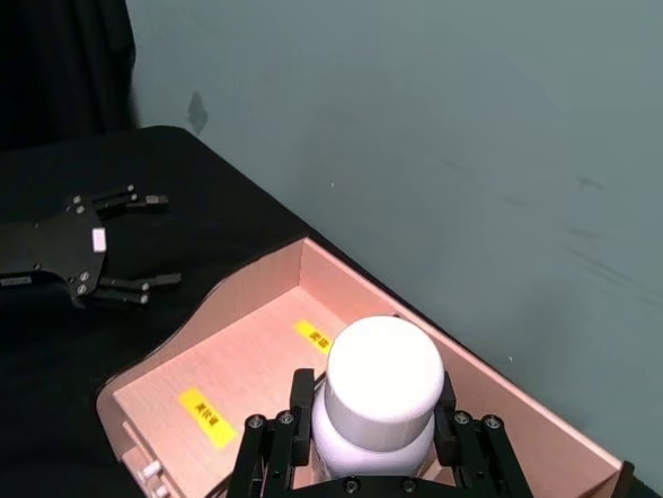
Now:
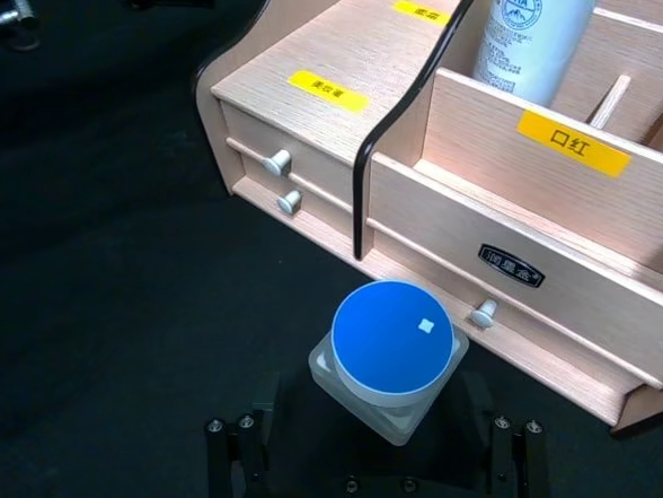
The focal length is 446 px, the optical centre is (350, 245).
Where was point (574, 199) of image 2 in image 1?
out of view
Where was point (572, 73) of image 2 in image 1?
hidden
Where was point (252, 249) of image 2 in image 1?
out of view
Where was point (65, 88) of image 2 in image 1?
[22, 308]
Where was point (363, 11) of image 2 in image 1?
[269, 327]
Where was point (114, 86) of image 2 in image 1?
[65, 314]
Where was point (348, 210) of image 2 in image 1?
out of view
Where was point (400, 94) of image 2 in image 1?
hidden
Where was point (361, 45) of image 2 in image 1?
[252, 366]
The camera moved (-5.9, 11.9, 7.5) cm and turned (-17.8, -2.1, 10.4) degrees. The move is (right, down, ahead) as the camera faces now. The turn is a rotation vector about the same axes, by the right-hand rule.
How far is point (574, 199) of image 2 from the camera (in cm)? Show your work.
Same point in image 1: out of view, so can't triangulate
Depth by eye ≈ 22.0 cm
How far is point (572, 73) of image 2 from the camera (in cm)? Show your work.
Same point in image 1: hidden, so can't triangulate
Depth by eye ≈ 23.9 cm
